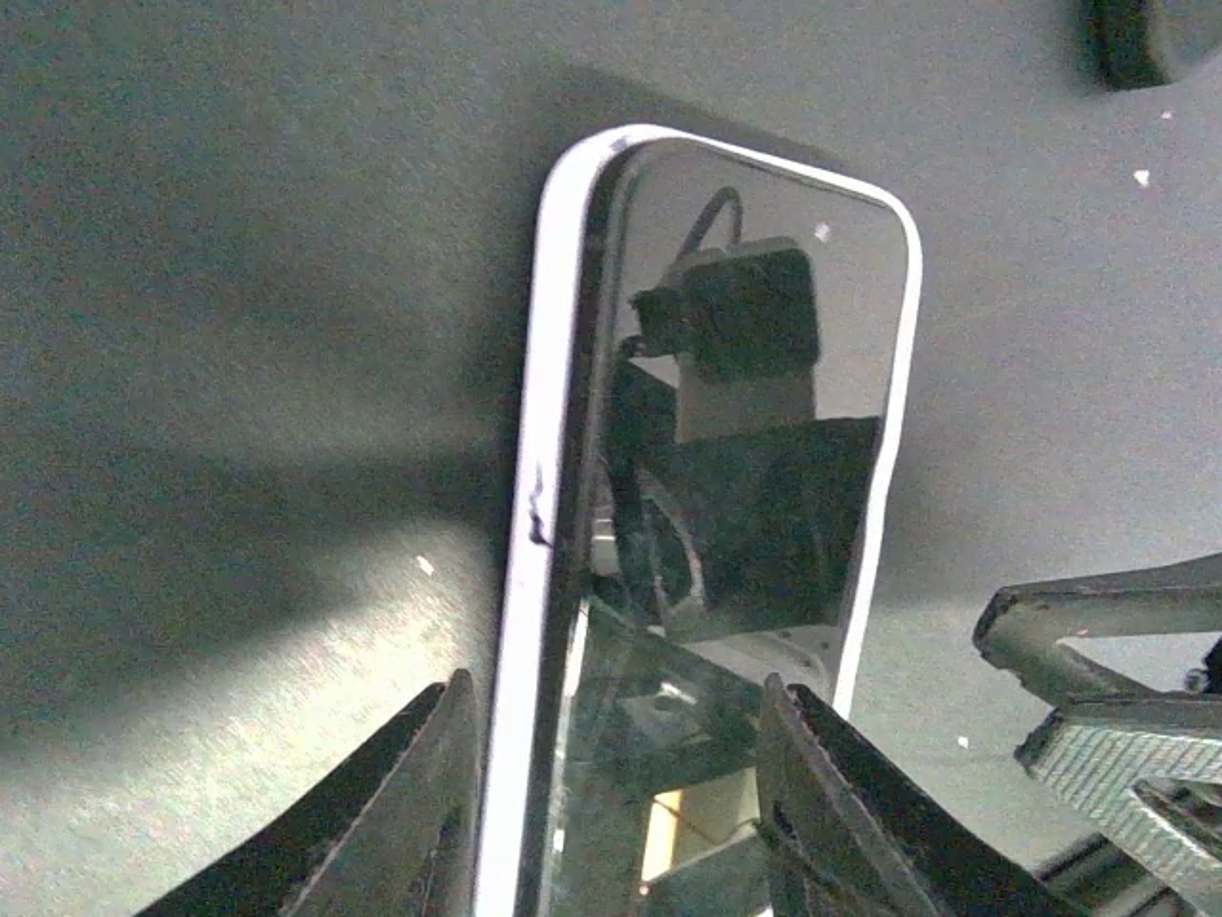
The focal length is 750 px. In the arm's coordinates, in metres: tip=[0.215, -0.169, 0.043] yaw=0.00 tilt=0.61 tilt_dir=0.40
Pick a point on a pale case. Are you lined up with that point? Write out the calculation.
Pale case: pixel (556, 383)
Going straight down, the gripper lands at: (513, 632)
Error right in the image ~ 0.008 m
Error up in the image ~ 0.040 m
Image right, in the arm's axes = (cos(yaw), sin(yaw)) = (cos(0.00), sin(0.00)) = (1.000, 0.000)
Image up, in the arm's axes = (-sin(yaw), cos(yaw)) = (0.000, 1.000)
Move = error right * image right + error up * image up = 0.008 * (1.000, 0.000) + 0.040 * (0.000, 1.000) = (0.008, 0.040) m
New position = tip + move = (0.215, -0.169) + (0.008, 0.040) = (0.223, -0.129) m
Length of the move = sqrt(0.008**2 + 0.040**2) = 0.041 m
Lined up (within 0.02 m)? 0.041 >= 0.02, so no
